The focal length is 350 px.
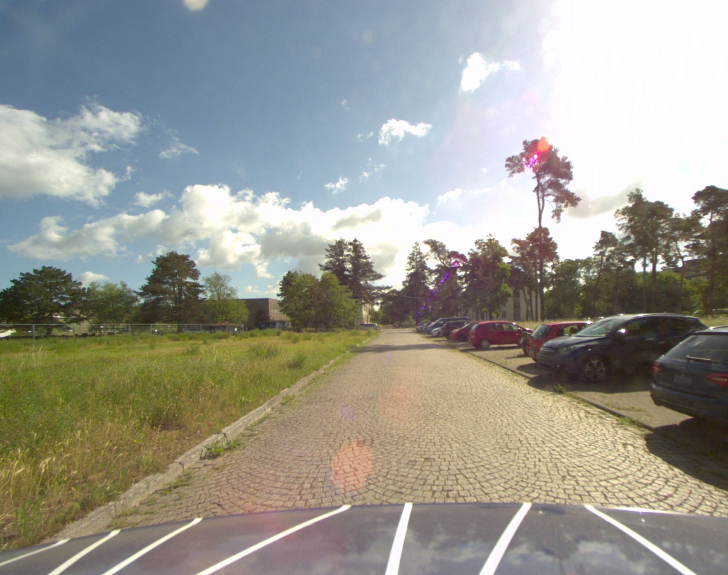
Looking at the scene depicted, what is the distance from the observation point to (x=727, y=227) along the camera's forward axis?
41676 mm

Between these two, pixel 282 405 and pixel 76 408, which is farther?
pixel 282 405

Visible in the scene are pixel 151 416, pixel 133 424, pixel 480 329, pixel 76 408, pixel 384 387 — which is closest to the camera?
pixel 133 424

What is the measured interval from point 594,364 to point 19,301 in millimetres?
111529

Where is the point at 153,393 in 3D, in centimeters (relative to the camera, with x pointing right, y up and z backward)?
(-390, -204, -703)

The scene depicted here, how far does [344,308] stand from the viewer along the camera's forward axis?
2394 inches

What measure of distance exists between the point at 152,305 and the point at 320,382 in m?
82.1

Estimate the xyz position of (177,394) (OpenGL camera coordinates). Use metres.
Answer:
(-3.38, -2.01, -6.84)

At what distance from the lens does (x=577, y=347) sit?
771 cm

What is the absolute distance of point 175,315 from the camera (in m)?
83.4

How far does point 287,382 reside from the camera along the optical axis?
30.8 feet

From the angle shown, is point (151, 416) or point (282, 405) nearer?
point (151, 416)

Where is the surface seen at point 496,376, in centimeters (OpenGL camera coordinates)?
(396, -262, -969)

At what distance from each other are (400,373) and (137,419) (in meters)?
7.13

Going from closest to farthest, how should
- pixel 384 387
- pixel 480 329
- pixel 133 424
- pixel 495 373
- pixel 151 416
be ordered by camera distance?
1. pixel 133 424
2. pixel 151 416
3. pixel 384 387
4. pixel 495 373
5. pixel 480 329

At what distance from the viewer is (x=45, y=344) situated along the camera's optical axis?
29.0 metres

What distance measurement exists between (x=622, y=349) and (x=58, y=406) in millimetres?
11132

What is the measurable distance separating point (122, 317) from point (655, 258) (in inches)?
4149

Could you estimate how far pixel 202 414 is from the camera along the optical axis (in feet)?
19.5

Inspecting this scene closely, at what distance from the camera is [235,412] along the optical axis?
638 cm

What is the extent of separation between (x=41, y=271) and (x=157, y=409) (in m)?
108

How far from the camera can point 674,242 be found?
165 feet

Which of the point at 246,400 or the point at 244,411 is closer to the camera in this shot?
the point at 244,411
